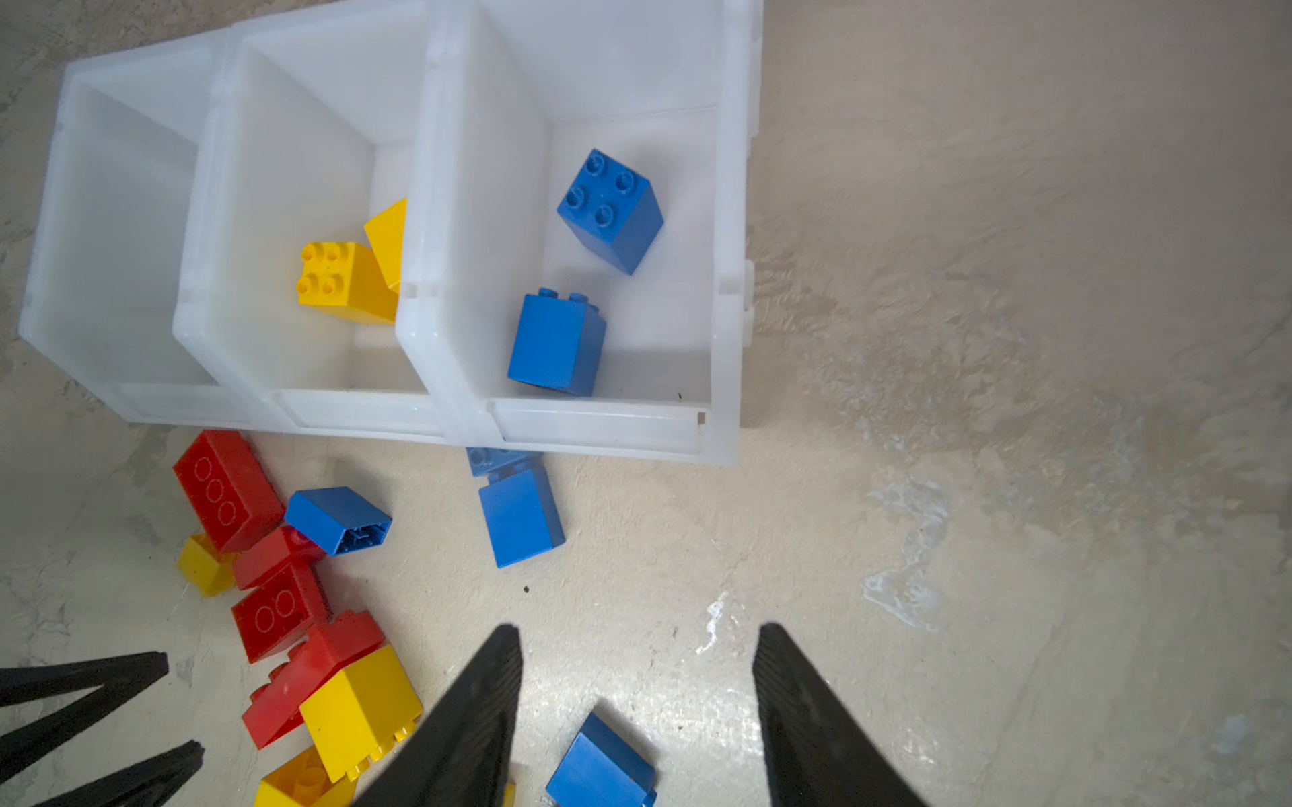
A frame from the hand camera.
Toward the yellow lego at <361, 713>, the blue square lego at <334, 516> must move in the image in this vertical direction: down.
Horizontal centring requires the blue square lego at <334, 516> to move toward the right.
